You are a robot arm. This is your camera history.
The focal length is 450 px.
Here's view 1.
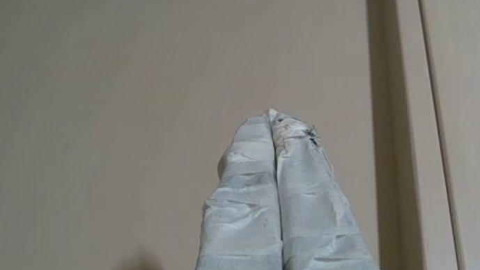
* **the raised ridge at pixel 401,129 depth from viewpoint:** 27.7 cm.
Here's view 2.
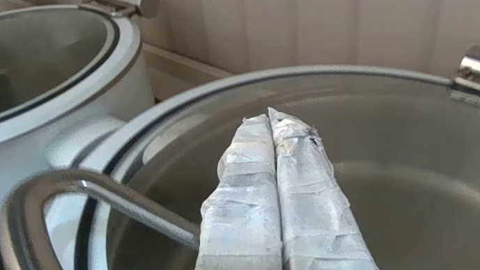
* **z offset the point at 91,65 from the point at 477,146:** 9.1 cm.
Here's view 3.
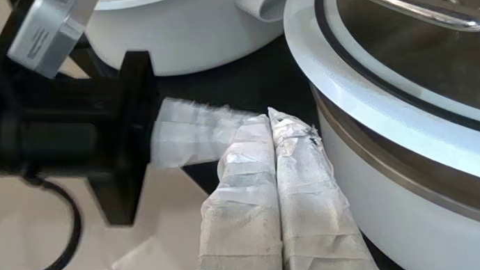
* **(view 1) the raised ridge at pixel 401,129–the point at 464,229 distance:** 7.1 cm.
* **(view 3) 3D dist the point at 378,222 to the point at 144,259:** 19.4 cm.
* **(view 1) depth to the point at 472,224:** 23.6 cm.
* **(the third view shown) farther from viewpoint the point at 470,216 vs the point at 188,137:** The point at 188,137.
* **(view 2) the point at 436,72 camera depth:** 40.1 cm.
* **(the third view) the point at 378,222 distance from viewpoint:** 28.0 cm.
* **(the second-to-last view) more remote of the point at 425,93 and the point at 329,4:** The point at 329,4.
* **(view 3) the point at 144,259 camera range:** 36.7 cm.
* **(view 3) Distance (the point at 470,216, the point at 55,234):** 34.8 cm.
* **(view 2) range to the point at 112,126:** 39.0 cm.
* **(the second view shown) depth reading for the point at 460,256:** 31.9 cm.
